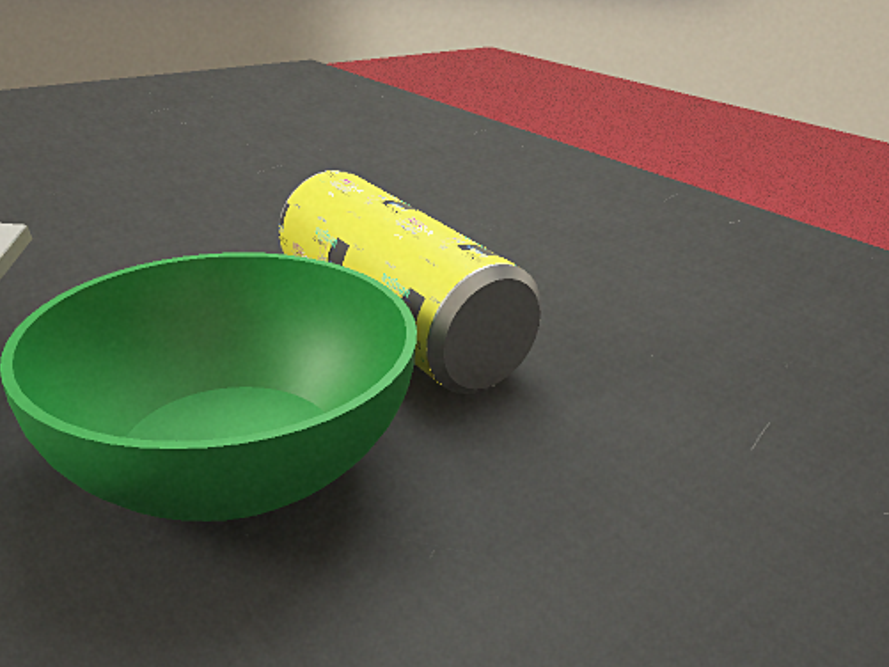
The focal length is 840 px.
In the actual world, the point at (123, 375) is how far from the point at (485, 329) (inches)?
5.1
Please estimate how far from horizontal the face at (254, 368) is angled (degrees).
42
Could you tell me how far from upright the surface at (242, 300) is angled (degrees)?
20
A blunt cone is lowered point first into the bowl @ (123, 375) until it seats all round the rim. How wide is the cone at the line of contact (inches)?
4.6
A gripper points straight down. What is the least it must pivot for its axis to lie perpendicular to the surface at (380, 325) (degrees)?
77
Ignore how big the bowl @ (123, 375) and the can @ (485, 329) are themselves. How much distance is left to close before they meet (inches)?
0.5
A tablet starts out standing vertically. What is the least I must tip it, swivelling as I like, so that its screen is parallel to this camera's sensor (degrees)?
29
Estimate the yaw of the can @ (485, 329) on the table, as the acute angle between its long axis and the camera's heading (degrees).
36
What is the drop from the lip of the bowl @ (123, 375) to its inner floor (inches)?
1.7
